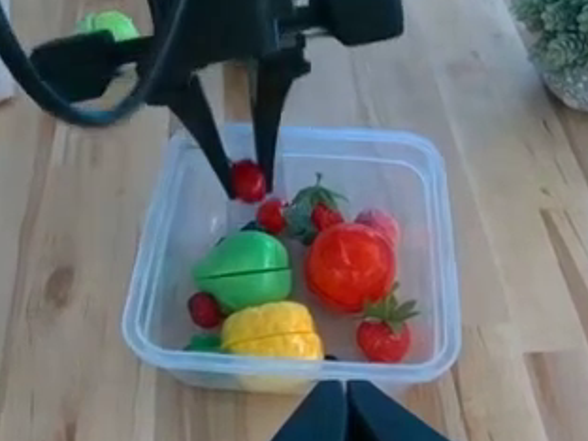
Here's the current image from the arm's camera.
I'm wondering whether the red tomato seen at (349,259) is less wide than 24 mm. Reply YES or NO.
NO
